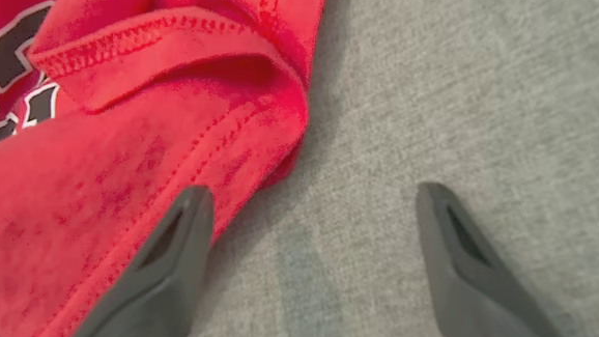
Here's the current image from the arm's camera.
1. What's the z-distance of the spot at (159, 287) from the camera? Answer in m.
0.082 meters
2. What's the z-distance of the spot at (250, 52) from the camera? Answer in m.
0.117 meters
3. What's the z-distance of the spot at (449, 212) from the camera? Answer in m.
0.094 meters
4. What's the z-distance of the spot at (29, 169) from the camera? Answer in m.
0.120 meters
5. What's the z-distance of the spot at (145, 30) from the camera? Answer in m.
0.127 meters
